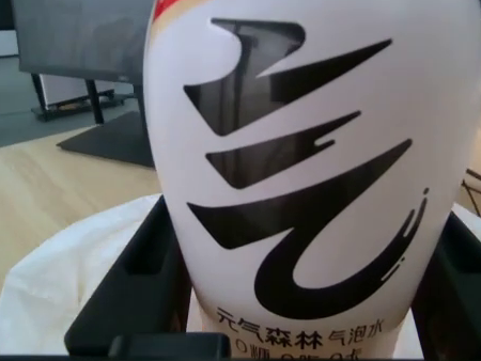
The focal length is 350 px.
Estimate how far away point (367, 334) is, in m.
0.082
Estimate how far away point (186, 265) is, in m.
0.088
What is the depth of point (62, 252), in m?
0.220
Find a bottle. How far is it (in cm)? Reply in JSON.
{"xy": [314, 113], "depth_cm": 5.5}
